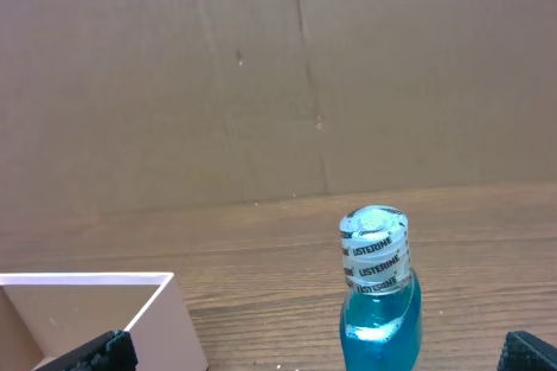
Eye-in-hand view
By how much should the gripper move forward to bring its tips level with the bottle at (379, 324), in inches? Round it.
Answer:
2
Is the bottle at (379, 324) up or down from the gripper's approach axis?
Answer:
down
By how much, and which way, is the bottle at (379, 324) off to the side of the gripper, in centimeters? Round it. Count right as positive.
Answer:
+3
